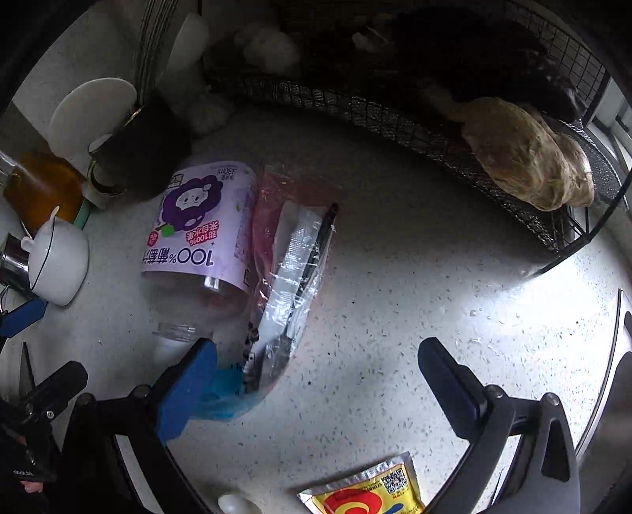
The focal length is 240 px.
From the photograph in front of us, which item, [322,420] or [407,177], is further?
[407,177]

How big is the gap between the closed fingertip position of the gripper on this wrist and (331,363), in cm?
1.8

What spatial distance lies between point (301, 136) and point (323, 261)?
13.4 cm

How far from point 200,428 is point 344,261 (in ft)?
0.490

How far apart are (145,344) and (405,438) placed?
0.637ft

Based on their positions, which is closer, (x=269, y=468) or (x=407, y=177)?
(x=269, y=468)

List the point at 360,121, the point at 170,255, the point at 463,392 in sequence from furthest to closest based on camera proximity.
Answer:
the point at 360,121 → the point at 170,255 → the point at 463,392

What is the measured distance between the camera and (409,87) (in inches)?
4.61

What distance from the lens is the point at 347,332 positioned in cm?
13.5

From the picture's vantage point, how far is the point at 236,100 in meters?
0.208

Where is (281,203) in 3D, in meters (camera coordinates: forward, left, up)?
(0.140, 0.022, 0.040)

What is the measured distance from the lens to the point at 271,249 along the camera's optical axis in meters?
0.126

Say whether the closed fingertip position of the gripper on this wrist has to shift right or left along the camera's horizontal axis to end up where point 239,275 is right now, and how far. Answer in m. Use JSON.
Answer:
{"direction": "left", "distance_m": 0.041}

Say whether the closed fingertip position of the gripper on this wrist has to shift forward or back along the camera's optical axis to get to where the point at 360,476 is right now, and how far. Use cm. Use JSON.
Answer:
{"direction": "back", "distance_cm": 2.9}

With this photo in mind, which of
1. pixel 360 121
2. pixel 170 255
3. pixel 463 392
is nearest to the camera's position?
pixel 463 392

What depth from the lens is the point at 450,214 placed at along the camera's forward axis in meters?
0.150

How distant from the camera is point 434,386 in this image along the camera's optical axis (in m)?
0.087

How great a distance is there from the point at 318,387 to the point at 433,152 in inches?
6.44

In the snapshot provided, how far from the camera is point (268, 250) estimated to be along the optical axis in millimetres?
125

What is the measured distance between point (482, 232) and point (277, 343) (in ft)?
0.502

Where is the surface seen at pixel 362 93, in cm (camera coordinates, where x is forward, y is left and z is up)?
(13.6, -3.2, 12.4)

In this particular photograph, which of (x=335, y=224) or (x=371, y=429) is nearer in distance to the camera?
(x=371, y=429)

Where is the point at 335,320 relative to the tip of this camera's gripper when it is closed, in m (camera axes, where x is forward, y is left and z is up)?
(0.009, -0.009, 0.008)

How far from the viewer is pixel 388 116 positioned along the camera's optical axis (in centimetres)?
13.4

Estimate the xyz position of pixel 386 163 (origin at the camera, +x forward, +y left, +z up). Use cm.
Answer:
(17.1, -5.3, 8.3)

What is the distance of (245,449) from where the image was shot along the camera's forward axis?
117 millimetres

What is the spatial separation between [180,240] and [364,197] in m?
0.121
